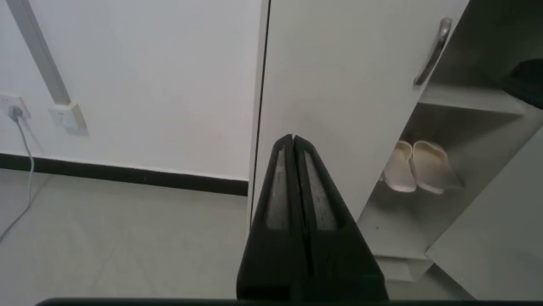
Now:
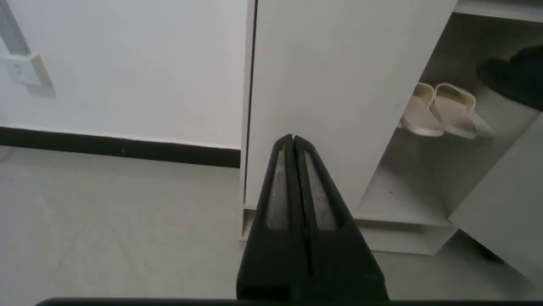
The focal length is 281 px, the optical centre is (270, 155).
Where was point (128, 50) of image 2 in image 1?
[153, 101]
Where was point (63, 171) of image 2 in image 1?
[93, 197]
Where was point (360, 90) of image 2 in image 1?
[343, 164]
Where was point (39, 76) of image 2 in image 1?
[77, 121]
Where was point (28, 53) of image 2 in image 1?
[69, 102]
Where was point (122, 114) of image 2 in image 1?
[145, 150]
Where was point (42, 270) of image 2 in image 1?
[81, 288]
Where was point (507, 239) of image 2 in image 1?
[471, 276]
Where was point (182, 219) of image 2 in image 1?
[196, 244]
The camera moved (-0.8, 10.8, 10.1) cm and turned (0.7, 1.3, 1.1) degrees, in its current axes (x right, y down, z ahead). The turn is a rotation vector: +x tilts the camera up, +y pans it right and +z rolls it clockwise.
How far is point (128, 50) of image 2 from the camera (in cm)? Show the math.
Same point in image 1: (153, 101)
Lens distortion: small
Corrected for the turn = (153, 101) rotated by (-0.7, -1.3, -1.1) degrees = (145, 106)
Disparity in y = 106 - 50 = 56 px
Pixels from centre = 106 - 155 = -49 px
Depth = (focal length · move down - pixels from centre · move ahead) / disparity = (281 · 10.8 - (-49) · 10.1) / 56 = (3034.8 - (-494.9)) / 56 = 3529.7 / 56 = 63.0 cm
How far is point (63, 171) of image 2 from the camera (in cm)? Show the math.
Same point in image 1: (93, 197)
Lens distortion: small
Corrected for the turn = (93, 197) rotated by (-0.7, -1.3, -1.1) degrees = (84, 205)
Disparity in y = 205 - 171 = 34 px
Pixels from centre = 205 - 155 = 50 px
Depth = (focal length · move down - pixels from centre · move ahead) / disparity = (281 · 10.8 - 50 · 10.1) / 34 = (3034.8 - 505) / 34 = 2529.8 / 34 = 74.4 cm
